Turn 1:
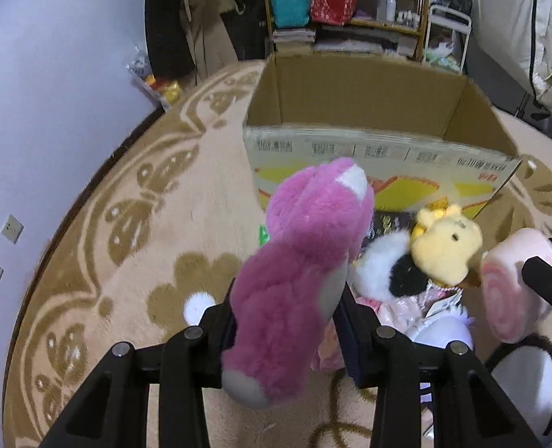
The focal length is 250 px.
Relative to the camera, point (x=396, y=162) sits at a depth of 0.17 m.
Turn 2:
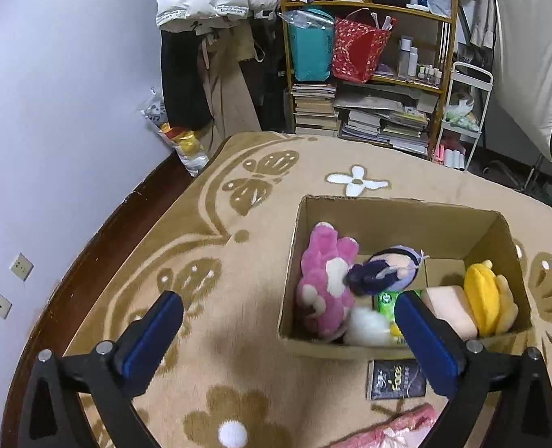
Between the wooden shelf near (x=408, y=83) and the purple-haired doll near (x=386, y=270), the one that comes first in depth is the purple-haired doll.
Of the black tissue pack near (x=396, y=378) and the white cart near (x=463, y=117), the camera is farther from the white cart.
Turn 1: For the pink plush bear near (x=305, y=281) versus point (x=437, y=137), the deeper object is point (x=437, y=137).
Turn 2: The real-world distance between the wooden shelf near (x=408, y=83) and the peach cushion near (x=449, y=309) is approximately 0.96 m.
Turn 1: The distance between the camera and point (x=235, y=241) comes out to 0.25 m.
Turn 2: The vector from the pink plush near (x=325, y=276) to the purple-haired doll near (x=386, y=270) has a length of 0.06 m.
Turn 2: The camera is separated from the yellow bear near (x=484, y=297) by 0.17 m.
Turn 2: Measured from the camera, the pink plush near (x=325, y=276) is 0.24 m away.
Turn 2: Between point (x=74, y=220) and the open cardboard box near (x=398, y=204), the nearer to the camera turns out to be the open cardboard box near (x=398, y=204).
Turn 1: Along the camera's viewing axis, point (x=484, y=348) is 0.16 m out.
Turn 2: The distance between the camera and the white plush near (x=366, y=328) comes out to 0.21 m.
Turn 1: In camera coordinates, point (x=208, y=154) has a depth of 0.32 m.
